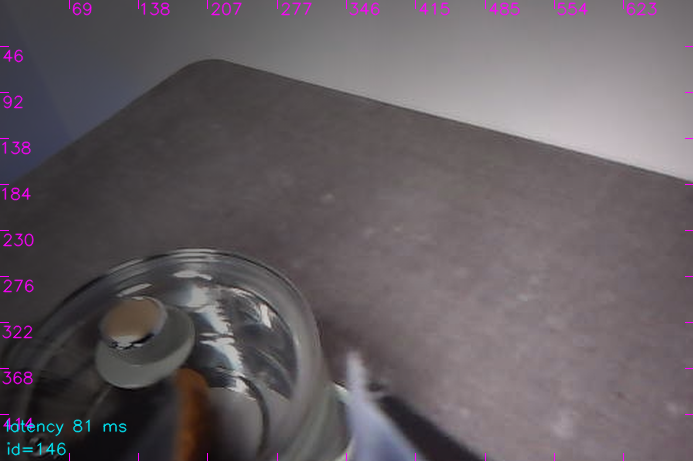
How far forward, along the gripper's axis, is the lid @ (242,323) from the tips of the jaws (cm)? 36.2
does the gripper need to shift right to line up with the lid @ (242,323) No
